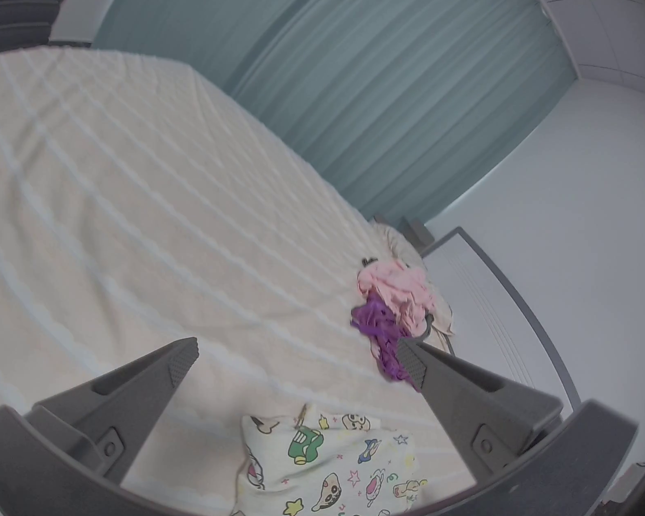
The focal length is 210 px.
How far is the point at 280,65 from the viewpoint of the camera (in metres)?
0.998

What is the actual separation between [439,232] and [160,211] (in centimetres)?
170.7

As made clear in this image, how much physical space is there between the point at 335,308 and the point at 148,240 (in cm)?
37.6

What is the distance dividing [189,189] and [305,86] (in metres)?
1.242

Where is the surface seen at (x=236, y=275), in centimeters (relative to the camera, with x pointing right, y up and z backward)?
(-13.1, -2.9, -30.8)

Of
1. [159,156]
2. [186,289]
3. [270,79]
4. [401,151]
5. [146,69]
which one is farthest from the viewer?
[401,151]

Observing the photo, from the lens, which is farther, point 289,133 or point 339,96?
point 289,133

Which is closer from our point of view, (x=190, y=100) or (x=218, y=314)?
(x=218, y=314)

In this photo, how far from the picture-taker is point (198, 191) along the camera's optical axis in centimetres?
34.1

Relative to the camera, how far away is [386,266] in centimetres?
71.8

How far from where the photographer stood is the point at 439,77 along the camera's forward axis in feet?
3.342

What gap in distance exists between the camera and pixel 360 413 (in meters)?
0.327

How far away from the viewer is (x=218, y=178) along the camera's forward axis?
41.2 cm

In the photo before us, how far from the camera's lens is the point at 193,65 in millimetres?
924

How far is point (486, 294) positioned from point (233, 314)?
124.4 cm

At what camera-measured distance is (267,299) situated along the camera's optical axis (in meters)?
0.329

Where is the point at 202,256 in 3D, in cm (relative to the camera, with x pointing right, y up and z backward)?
(-17.2, 0.0, -27.7)

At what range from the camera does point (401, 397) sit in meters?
0.449

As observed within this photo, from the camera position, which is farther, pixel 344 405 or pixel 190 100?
pixel 190 100

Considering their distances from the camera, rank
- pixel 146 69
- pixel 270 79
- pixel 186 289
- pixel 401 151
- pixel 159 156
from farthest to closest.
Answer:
pixel 401 151
pixel 270 79
pixel 146 69
pixel 159 156
pixel 186 289

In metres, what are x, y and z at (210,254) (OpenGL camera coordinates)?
(-0.168, 0.003, -0.291)

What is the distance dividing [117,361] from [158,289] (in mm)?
95

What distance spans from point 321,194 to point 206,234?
0.682 metres
